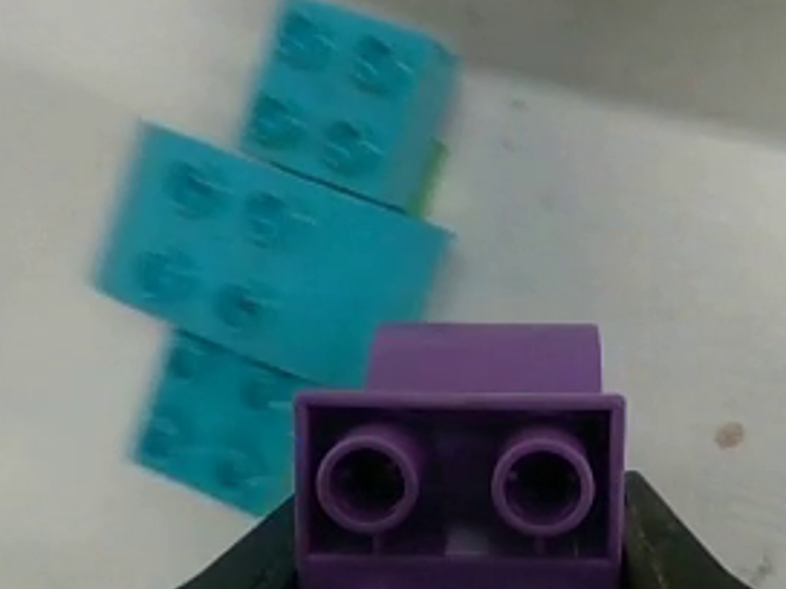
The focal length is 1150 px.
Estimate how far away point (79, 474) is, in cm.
25.5
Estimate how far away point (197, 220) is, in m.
0.196
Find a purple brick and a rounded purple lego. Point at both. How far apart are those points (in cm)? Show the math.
Purple brick: at (411, 356), depth ≈ 12.9 cm
Rounded purple lego: at (541, 474), depth ≈ 11.4 cm
Offset in the image plane ≈ 1.8 cm
Depth offset = 12.9 - 11.4 = 1.5 cm
Total distance = sqrt(offset in the image plane^2 + depth offset^2) = sqrt(1.8^2 + 1.5^2) = 2.3 cm
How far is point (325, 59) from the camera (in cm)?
21.0
